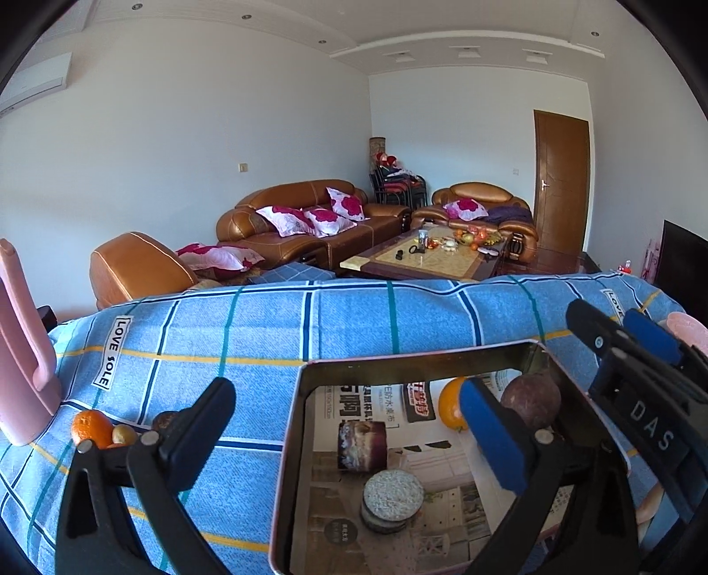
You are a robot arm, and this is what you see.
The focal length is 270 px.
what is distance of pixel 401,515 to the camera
10.1 cm.
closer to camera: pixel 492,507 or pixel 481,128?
Pixel 492,507.
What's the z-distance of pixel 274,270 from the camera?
138.6 cm.
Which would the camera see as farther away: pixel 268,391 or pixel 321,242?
Pixel 321,242.
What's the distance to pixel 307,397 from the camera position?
19.9 cm.
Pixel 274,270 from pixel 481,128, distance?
366.8 cm.
